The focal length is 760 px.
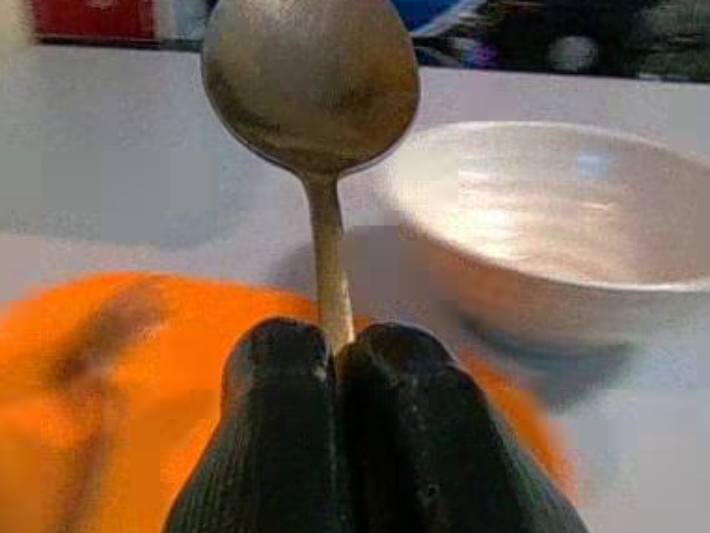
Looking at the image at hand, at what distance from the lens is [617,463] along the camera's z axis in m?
0.249

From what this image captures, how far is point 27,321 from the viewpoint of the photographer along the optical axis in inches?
10.98

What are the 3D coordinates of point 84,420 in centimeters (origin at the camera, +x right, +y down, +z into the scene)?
(-9.0, 5.1, 24.3)

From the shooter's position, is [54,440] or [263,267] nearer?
[54,440]

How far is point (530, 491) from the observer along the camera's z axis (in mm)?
66

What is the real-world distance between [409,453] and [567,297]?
0.206m

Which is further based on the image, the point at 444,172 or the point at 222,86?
the point at 444,172

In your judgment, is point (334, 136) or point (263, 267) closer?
point (334, 136)

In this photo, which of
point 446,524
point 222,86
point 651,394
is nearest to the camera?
point 446,524

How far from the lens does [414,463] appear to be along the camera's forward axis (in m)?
0.068

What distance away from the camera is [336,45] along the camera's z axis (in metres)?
0.139

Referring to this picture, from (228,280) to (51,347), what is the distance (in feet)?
0.278

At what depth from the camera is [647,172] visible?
13.26 inches

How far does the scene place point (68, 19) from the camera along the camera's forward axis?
78.3 cm

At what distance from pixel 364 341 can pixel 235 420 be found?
0.085ft

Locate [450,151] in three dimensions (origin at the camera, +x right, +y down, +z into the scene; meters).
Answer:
(0.043, -0.053, 0.357)

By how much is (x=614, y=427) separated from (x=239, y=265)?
0.556 feet

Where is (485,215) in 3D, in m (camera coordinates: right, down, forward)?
(0.059, -0.023, 0.353)

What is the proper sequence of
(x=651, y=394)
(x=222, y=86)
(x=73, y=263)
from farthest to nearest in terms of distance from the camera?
(x=73, y=263)
(x=651, y=394)
(x=222, y=86)

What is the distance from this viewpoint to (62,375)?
0.852 feet

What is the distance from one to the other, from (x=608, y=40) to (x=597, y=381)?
0.767 metres

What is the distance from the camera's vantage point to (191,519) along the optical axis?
0.211ft

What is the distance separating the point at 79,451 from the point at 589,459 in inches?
6.46
